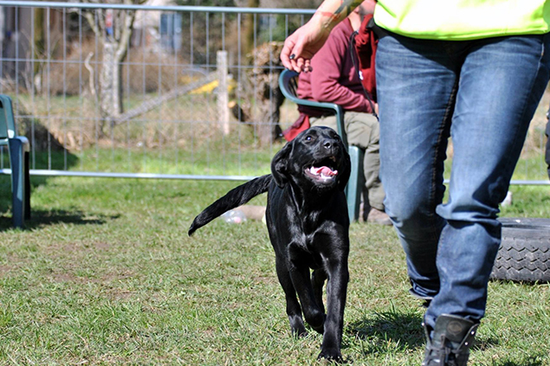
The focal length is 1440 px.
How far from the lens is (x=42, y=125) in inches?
660

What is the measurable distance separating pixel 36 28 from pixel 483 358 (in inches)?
1407

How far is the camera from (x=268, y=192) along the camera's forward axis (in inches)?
268

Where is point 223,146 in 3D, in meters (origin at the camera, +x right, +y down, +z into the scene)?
(-0.57, -0.40, 15.74)

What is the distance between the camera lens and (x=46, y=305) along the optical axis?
716 cm

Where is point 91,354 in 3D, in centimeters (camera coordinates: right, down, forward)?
(-73, 68, 570)

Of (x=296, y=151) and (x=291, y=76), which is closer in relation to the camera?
(x=296, y=151)

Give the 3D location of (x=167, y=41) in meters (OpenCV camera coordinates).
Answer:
(-1.45, -1.91, 19.42)

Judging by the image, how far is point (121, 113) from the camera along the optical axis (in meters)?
17.7

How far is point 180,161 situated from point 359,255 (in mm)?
7064

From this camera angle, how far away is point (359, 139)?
12148mm

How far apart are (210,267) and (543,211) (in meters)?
5.30

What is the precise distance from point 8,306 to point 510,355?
273cm

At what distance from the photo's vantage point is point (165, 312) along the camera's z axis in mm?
6918

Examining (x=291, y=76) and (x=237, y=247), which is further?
(x=291, y=76)

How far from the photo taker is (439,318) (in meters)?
4.39

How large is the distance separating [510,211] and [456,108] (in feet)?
30.4

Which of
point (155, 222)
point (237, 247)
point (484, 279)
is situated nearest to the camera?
point (484, 279)

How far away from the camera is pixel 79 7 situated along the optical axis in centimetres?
1391

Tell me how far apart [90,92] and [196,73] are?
4.30 ft

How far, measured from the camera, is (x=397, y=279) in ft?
27.4

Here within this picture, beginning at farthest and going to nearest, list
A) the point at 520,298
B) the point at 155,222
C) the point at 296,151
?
the point at 155,222 > the point at 520,298 > the point at 296,151

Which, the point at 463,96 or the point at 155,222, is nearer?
the point at 463,96
